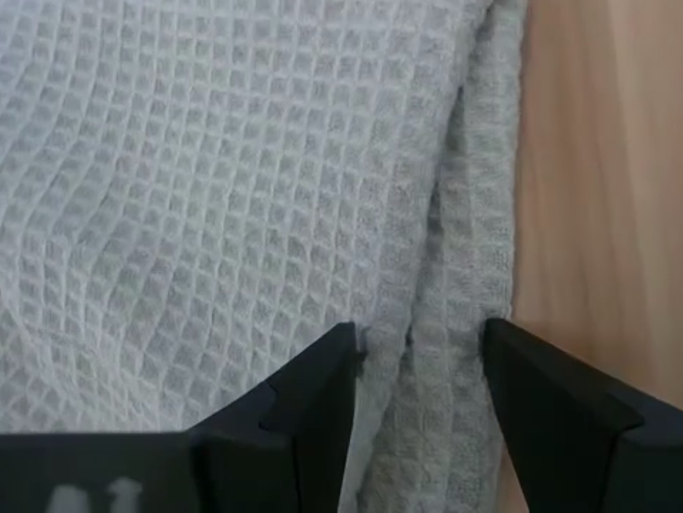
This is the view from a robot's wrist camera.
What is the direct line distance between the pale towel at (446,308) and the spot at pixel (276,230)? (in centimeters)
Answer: 5.1 cm
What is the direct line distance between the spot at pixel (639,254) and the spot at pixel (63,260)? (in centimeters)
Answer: 16.1 cm
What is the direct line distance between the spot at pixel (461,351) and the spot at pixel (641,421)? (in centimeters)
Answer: 5.3 cm
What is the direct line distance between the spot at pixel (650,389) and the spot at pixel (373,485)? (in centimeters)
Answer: 6.9 cm
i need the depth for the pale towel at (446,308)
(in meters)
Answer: 0.111 m
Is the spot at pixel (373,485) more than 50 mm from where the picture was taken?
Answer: yes
